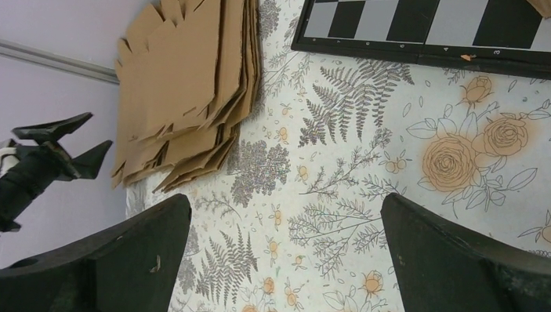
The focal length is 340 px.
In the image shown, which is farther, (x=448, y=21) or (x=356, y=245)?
(x=356, y=245)

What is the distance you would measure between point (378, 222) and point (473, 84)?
130mm

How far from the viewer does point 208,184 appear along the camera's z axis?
51.5 cm

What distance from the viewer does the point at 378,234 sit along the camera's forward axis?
285 mm

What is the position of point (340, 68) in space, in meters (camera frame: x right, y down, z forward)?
(0.066, -0.089, 0.343)

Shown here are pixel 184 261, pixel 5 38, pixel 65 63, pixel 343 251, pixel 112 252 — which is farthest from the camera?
pixel 65 63

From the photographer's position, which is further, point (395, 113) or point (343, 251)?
point (343, 251)

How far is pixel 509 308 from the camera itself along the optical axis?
0.062 m

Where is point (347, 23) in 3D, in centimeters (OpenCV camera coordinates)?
(6.8, -12.4, 31.6)

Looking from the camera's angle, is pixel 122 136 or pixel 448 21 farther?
pixel 122 136

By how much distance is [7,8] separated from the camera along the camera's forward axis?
27.95 inches

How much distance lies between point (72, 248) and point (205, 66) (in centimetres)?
47.3

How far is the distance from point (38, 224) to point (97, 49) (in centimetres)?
44.1

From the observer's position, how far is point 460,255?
80mm

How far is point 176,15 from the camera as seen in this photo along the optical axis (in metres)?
0.654

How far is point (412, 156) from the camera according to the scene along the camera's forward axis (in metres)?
0.270

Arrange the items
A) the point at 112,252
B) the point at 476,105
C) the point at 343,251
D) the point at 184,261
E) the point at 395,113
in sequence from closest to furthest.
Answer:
the point at 112,252 → the point at 476,105 → the point at 395,113 → the point at 343,251 → the point at 184,261

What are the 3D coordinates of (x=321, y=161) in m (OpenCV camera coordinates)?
(0.048, 0.006, 0.346)

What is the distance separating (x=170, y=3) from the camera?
0.673 meters

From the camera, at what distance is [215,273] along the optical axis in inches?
18.39

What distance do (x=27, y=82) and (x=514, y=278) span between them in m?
1.014

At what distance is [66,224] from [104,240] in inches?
32.90

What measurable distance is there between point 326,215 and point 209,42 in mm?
346
